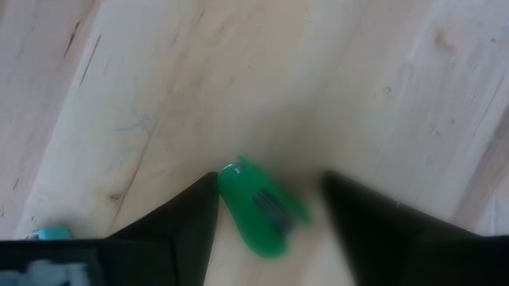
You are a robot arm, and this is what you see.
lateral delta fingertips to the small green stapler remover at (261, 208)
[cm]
left by 0.8 centimeters
